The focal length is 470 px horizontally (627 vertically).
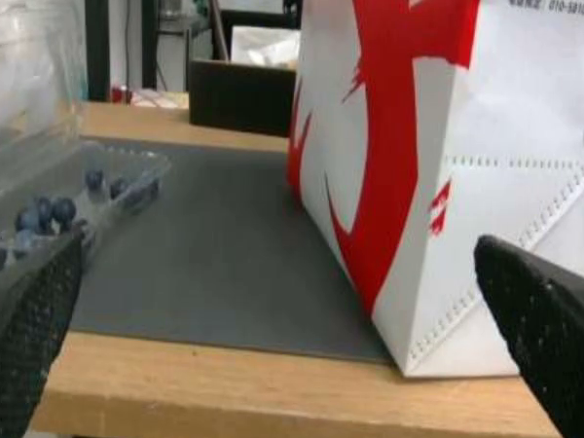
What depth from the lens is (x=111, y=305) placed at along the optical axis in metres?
0.301

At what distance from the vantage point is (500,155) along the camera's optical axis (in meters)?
0.245

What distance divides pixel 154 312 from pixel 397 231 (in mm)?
154

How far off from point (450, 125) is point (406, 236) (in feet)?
0.168

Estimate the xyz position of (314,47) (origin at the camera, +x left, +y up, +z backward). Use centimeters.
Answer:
(-1.7, 10.1, -38.0)

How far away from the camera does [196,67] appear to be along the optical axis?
733 millimetres

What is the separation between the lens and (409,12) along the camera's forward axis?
0.838 feet

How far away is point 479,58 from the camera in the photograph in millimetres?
229

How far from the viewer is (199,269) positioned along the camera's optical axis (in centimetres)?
35.2

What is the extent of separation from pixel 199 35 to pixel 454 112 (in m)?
2.021

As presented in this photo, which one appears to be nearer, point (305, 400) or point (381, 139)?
point (305, 400)

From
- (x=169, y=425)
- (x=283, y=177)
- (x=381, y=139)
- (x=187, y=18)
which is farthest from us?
(x=187, y=18)

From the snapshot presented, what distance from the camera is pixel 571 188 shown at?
0.262m

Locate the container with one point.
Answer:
(60, 203)

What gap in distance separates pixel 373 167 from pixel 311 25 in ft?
0.456

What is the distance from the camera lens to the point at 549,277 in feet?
0.325

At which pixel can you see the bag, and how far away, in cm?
(469, 69), 22.9 cm

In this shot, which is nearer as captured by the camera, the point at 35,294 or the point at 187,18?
the point at 35,294

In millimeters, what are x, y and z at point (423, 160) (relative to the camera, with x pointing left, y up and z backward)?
(-66, 22, -249)
